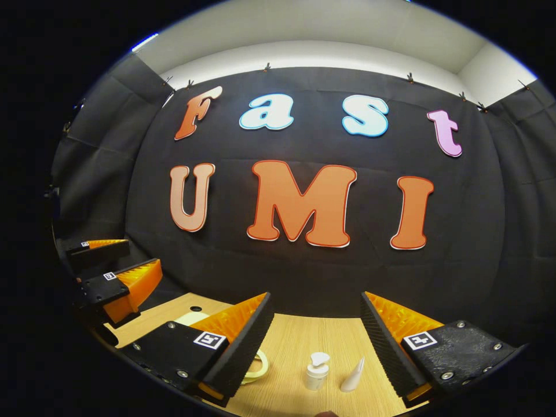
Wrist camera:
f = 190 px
[request] Give me the depth of the point at (343,203).
[reply] 578 millimetres
[request] Give me the depth of the point at (348,256).
[reply] 576 millimetres
[request] Give me the depth of the black cloth wall seen at (313,272).
[reply] 602 millimetres
